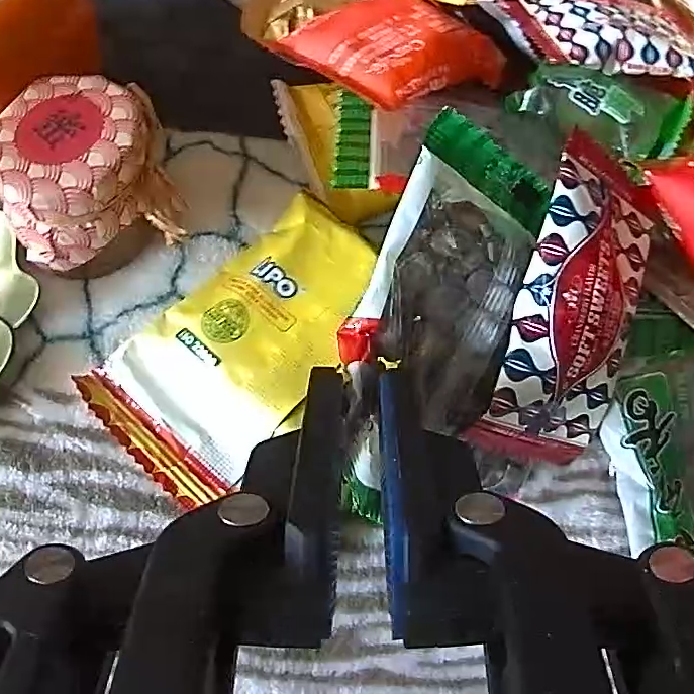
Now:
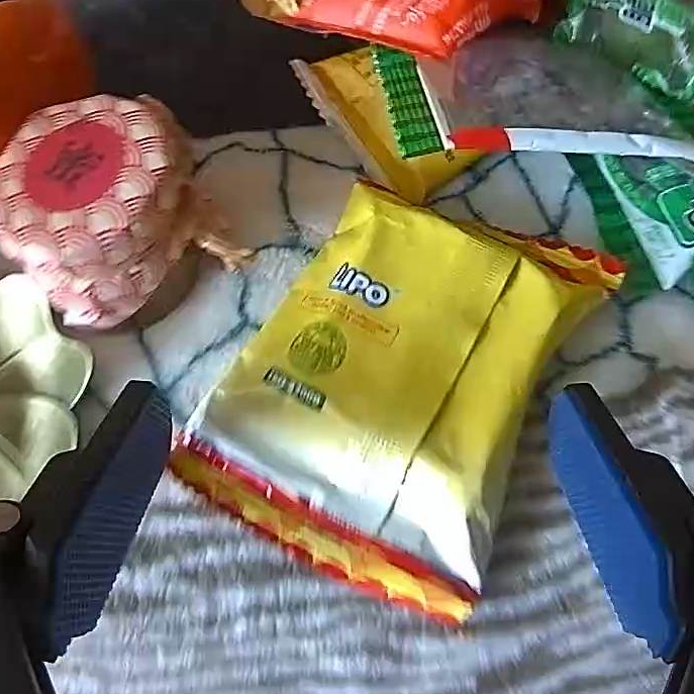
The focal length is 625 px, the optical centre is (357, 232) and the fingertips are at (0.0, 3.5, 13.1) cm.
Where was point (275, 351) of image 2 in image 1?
[190, 315]
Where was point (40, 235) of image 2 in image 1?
[18, 180]
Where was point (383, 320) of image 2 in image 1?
[285, 310]
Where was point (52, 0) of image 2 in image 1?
out of view
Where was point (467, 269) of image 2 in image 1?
[369, 284]
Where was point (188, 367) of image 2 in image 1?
[117, 317]
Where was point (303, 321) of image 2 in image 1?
[220, 296]
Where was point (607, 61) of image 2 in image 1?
[553, 135]
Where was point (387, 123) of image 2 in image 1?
[333, 154]
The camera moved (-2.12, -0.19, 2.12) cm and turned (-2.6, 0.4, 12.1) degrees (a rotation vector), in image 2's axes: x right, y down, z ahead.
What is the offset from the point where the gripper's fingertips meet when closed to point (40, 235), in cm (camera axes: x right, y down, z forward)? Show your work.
Match in image 1: (18, 180)
Lens distortion: too large to triangulate
Depth ≈ 11.4 cm
Right of the camera ≈ -6.4 cm
Down from the camera ≈ 0.1 cm
Offset = (right, down, depth) − fingertips = (-6.4, 0.1, 11.4) − (0.0, 3.5, 13.1) = (-6.4, -3.4, -1.7) cm
Between the fingers? no
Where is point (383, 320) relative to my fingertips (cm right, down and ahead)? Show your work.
Match in image 1: (285, 310)
Lens distortion: small
Corrected for the turn = (285, 310) rotated by (2.6, -0.4, -12.1) degrees = (296, 295)
Shift in x = 296 − 383 = -87 px
Pixels from centre = 296 − 357 = -61 px
Depth = (focal length × move right − pixels from centre × move ahead) ÷ shift = (625 × (-2.12) − (-61) × 2.12) ÷ (-87) = (-1325 − (-129.32)) ÷ (-87) = -1195.68 ÷ (-87) = 13.7 cm
Right of the camera = (x − centre x) × depth ÷ focal length = (383 − 357) × 13.7 ÷ 625 = 0.6 cm
Down from the camera = (y − centre y) × depth ÷ focal length = (320 − 232) × 13.7 ÷ 625 = 1.9 cm
Offset = (right, down, depth) − fingertips = (0.6, 1.9, 13.7) − (0.0, 3.5, 13.1) = (0.6, -1.6, 0.6) cm
Between the fingers? maybe
